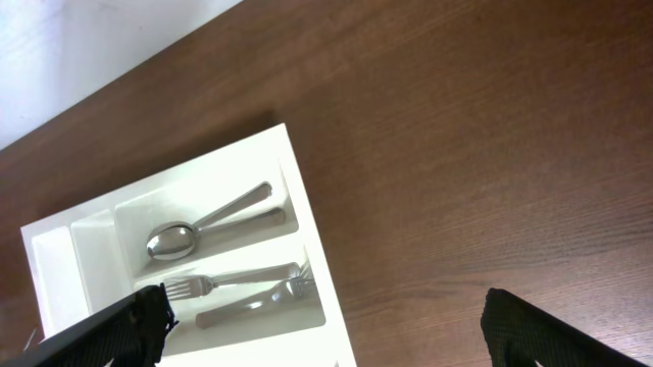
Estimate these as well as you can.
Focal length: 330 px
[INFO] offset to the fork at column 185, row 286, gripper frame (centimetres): left by 19, down by 24, forward by 27
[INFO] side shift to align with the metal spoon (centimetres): left by 20
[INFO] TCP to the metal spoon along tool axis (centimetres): 29
